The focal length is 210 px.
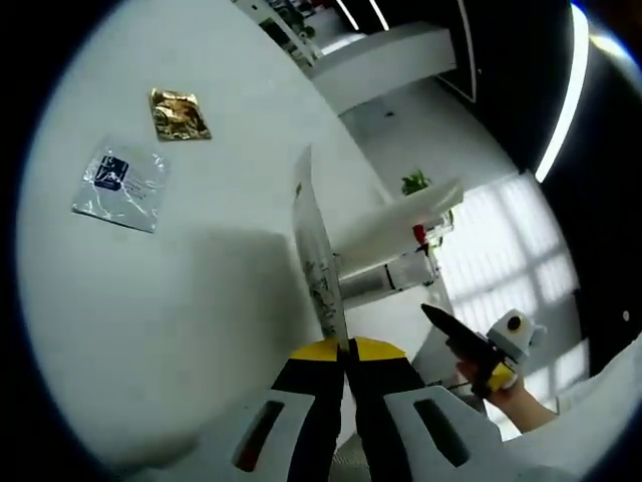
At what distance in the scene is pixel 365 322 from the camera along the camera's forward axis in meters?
0.315

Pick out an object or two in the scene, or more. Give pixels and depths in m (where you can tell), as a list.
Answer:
- white counter (201,281): 0.112 m
- flat sachet (316,256)

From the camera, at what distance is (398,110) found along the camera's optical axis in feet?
8.850

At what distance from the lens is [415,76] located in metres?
2.008

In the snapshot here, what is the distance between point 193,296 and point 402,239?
21.1 centimetres

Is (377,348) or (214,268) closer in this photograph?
(377,348)

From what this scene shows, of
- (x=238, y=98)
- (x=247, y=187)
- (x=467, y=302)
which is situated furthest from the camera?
(x=467, y=302)

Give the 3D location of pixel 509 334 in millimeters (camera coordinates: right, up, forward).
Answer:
(235, -123, 210)

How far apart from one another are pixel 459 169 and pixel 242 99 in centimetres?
268.5

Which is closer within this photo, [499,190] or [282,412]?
[282,412]

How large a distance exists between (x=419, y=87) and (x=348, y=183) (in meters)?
3.499

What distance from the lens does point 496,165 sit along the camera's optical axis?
6.623ft

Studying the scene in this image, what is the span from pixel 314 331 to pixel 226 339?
10.0 cm

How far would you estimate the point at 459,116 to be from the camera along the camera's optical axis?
2.313 meters

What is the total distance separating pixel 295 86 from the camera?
0.504 meters

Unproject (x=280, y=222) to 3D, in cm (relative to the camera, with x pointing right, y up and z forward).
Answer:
(-6.5, 2.6, 21.7)

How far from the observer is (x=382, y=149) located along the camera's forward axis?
271.0 centimetres

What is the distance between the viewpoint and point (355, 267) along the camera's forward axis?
260 millimetres
